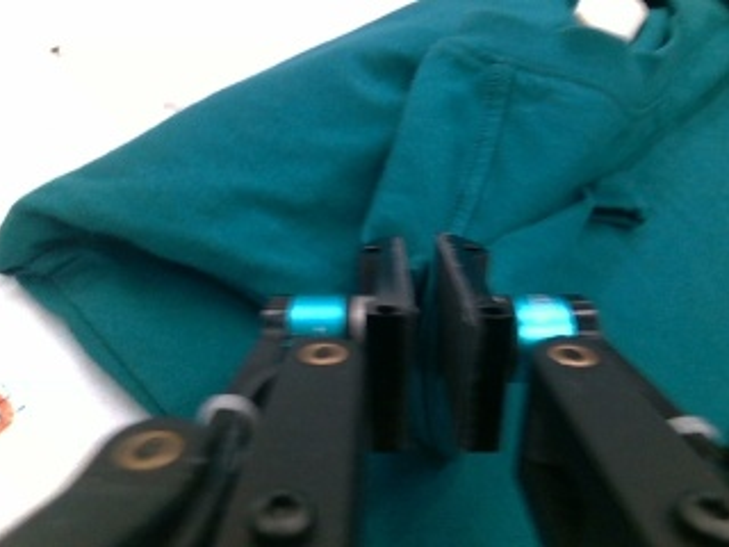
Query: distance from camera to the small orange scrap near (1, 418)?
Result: Close to 108 mm.
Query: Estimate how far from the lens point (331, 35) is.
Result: That's 217 mm.
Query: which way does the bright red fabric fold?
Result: The fabric isn't red, it's teal.
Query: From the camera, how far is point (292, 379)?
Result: Maybe 68 mm.
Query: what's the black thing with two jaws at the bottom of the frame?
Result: It's a gripper, with its two fingers closing in on the fabric.
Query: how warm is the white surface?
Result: Can't tell from a photo.
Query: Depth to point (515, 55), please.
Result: 173 mm from the camera.
